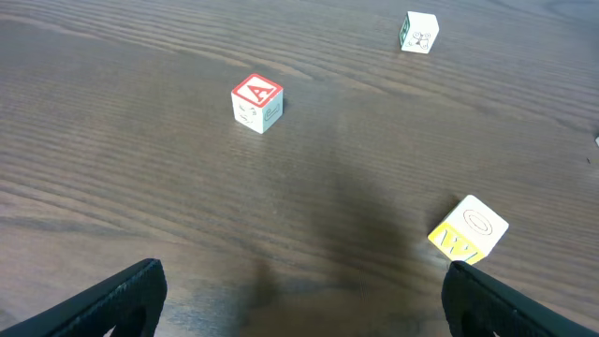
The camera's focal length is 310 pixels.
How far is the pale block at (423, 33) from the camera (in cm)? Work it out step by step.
Actual size ≈ 3.6 cm
Edge pixels: (401, 30), (436, 35)
Apparent size = √((436 − 401)² + (35 − 30)²) = 35 px
Distance = focal length × actual size / apparent size = 310 × 3.6 / 35 = 31.9 cm
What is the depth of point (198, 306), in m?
0.176
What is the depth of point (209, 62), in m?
0.294
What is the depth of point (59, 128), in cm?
23.7
